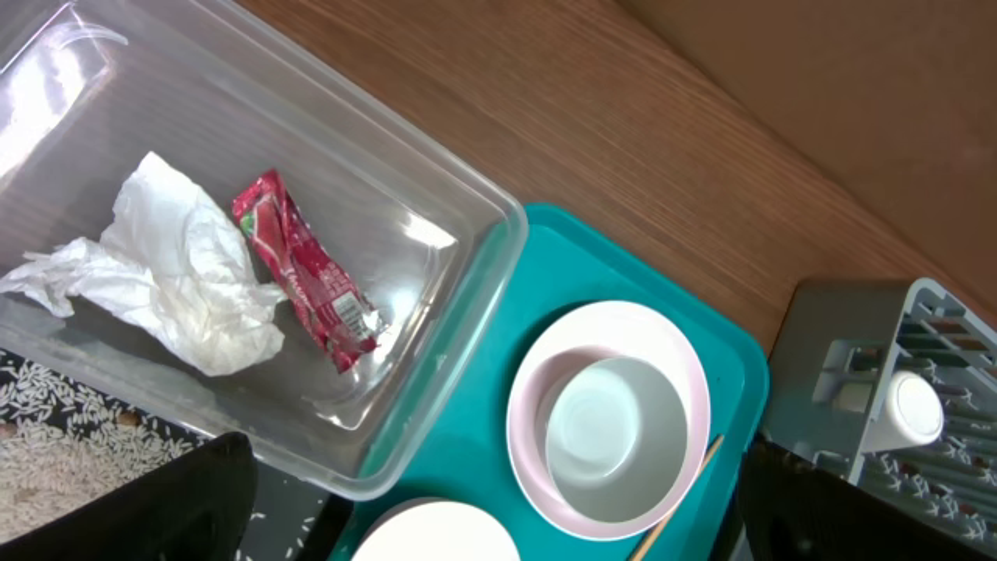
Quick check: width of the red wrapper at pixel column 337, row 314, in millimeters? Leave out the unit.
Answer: 34
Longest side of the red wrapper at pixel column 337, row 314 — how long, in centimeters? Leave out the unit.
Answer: 12.7
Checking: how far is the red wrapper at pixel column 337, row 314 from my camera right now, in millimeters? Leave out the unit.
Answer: 338
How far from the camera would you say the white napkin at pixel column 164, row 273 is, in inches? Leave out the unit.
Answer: 11.2
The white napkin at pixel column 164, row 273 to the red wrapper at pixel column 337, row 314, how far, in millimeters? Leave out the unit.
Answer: 101
